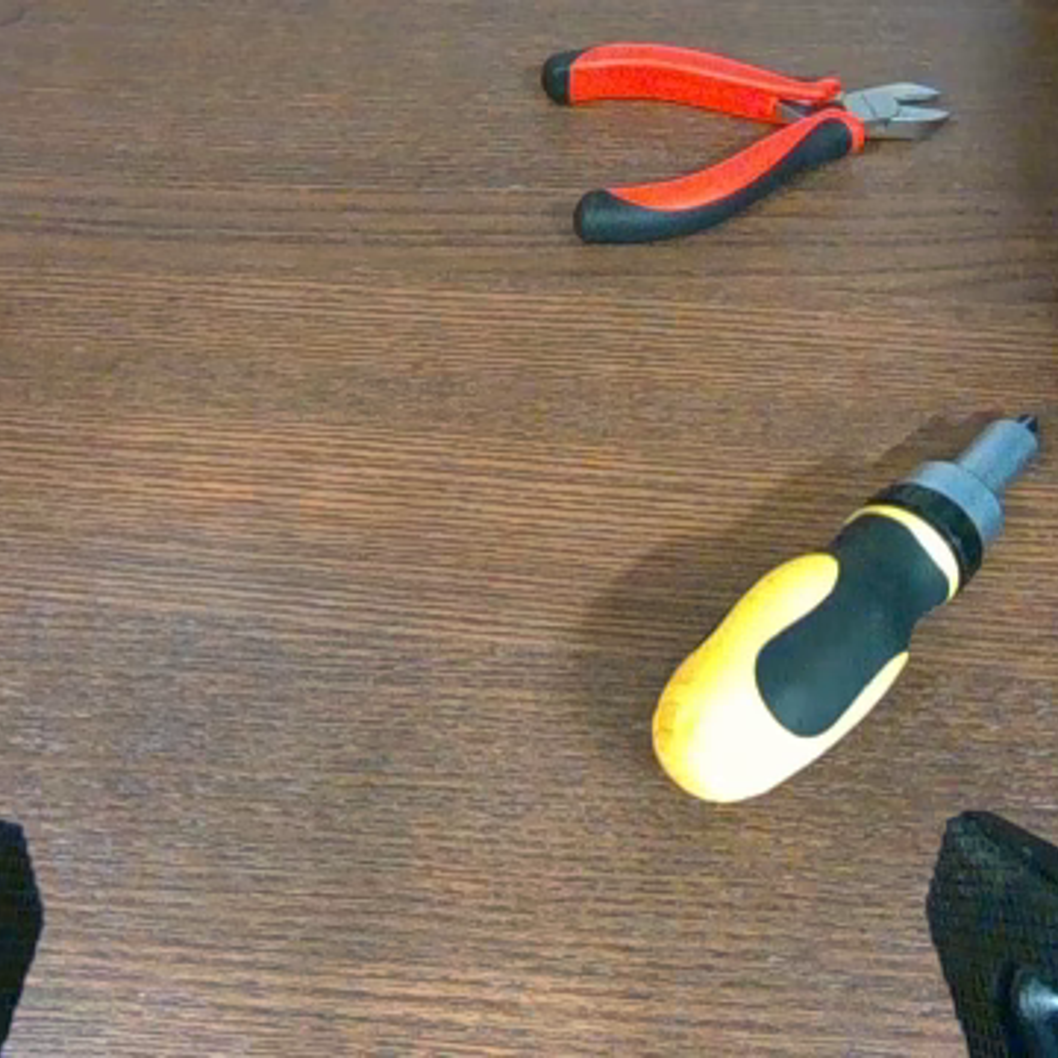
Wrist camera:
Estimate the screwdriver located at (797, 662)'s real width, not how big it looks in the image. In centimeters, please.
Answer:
Somewhere near 2.4 cm.
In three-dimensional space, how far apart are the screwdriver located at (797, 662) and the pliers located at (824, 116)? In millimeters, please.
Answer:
That's roughly 164 mm.
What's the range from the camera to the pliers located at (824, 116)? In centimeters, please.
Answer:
Depth: 25.2 cm.
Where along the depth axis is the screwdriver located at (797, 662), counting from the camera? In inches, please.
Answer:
I'd estimate 6.4 in.
